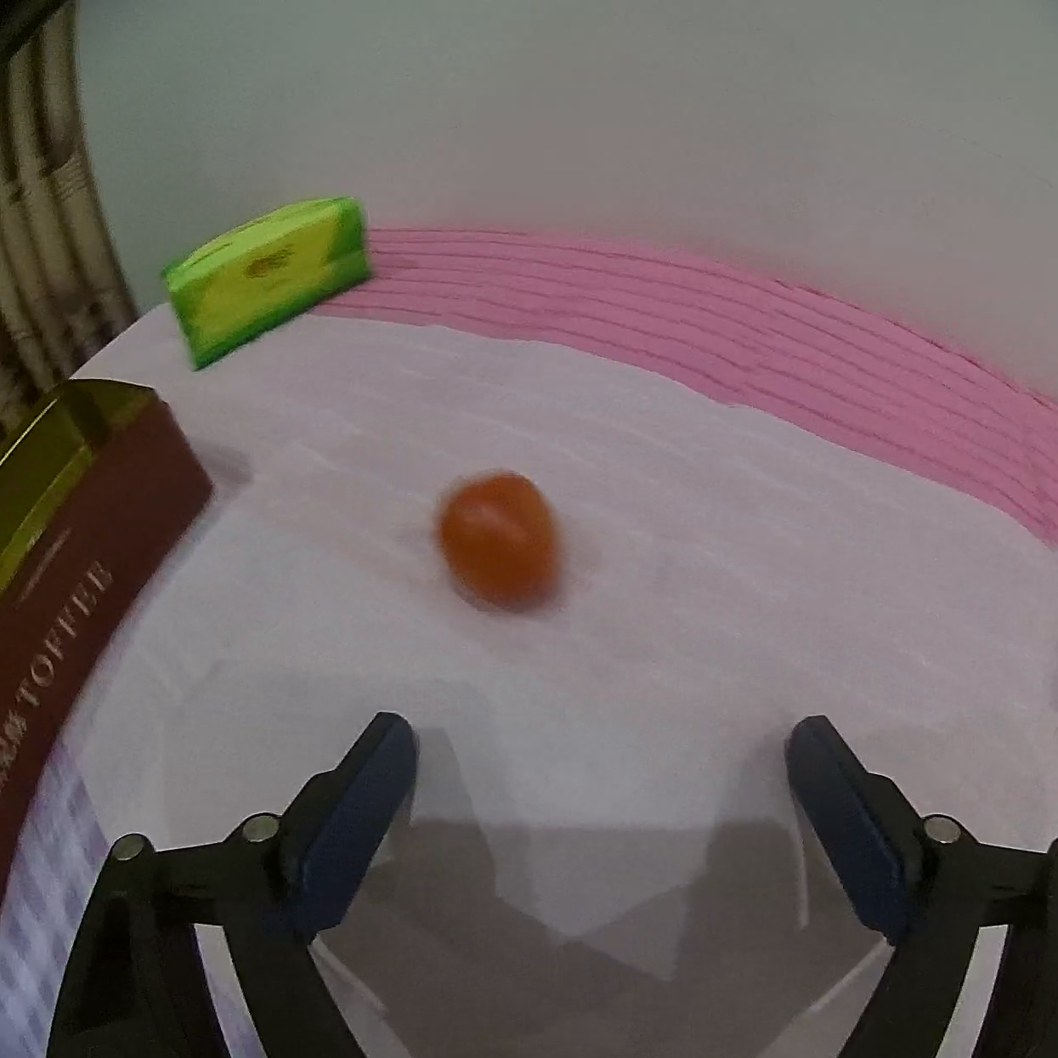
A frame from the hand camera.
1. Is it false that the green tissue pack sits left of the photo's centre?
No.
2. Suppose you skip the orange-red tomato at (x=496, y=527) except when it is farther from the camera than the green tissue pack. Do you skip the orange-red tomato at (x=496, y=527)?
Yes.
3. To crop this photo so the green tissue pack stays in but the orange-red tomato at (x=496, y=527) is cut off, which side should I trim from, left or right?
Right.
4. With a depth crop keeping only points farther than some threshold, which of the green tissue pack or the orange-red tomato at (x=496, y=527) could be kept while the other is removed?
The green tissue pack.
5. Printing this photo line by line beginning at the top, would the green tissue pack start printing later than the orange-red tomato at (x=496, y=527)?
No.
